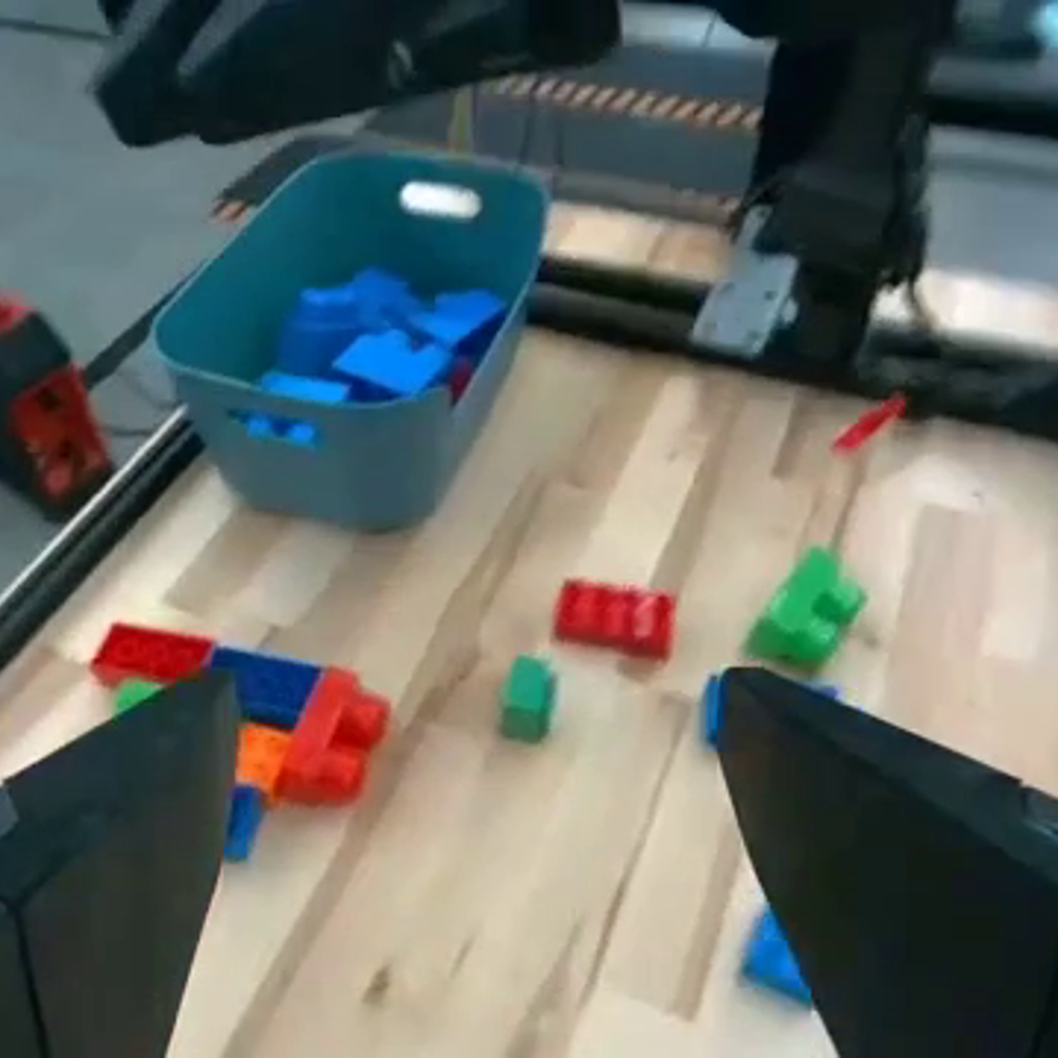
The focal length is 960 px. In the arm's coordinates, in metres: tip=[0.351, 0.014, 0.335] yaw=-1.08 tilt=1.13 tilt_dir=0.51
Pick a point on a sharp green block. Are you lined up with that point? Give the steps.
Sharp green block: pixel (527, 700)
Where the gripper would land if lowered straight down: below the picture
Gap right in the picture ≈ 0.041 m
Gap up in the picture ≈ 0.215 m
Picture right, in the arm's axes = (cos(yaw), sin(yaw)) = (cos(-1.08), sin(-1.08)) = (0.471, -0.882)
Picture up, in the arm's axes = (-sin(yaw), cos(yaw)) = (0.882, 0.471)
Move = gap right × picture right + gap up × picture up = 0.041 × (0.471, -0.882) + 0.215 × (0.882, 0.471) = (0.209, 0.065) m
Target = tip + move = (0.351, 0.014) + (0.209, 0.065) = (0.560, 0.079) m
Distance to move = √(0.209² + 0.065²) = 0.219 m
Lined up (within 0.02 m)? 0.219 ≥ 0.02, so no
